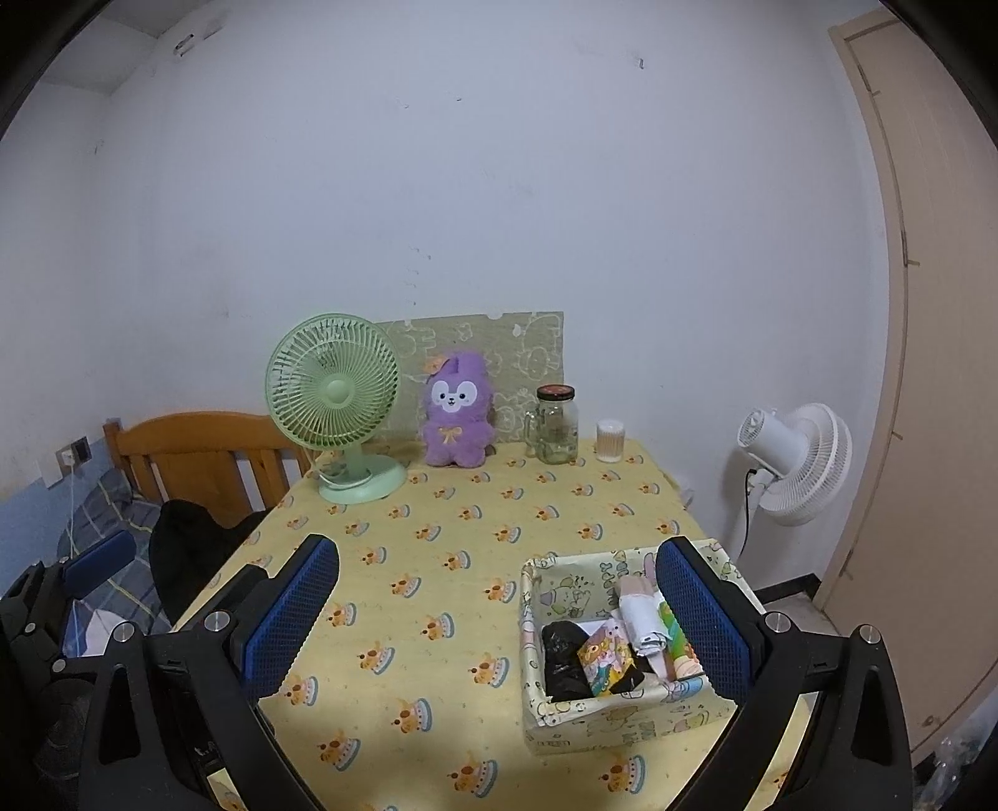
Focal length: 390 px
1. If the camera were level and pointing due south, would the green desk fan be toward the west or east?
East.
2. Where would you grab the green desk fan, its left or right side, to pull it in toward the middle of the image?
Right.
